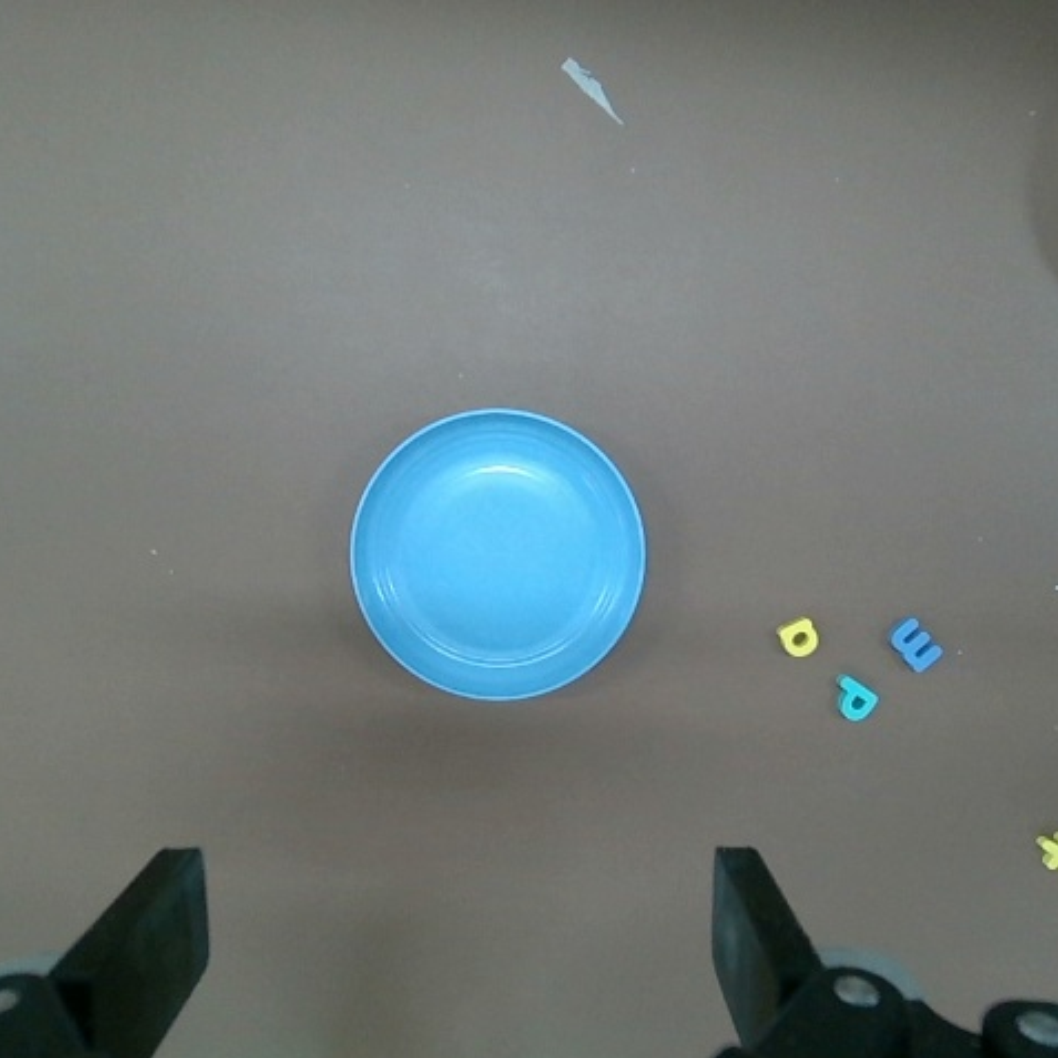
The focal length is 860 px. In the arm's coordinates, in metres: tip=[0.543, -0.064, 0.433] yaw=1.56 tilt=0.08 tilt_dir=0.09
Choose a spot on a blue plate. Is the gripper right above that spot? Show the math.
Blue plate: pixel (497, 526)
Where the gripper would land: (497, 529)
Gap right in the image: about 0.000 m
Gap up in the image: about 0.002 m
Image right, in the arm's axes = (cos(yaw), sin(yaw)) = (cos(1.56), sin(1.56)) = (0.011, 1.000)
Image up, in the arm's axes = (-sin(yaw), cos(yaw)) = (-1.000, 0.011)
Move = gap right * image right + gap up * image up = 0.000 * (0.011, 1.000) + 0.002 * (-1.000, 0.011) = (-0.002, 0.000) m
Goal = tip + move = (0.543, -0.064) + (-0.002, 0.000) = (0.541, -0.064) m
Distance to move = sqrt((-0.002)^2 + 0.000^2) = 0.002 m
Lined up (within 0.02 m)? 0.002 < 0.02, so yes
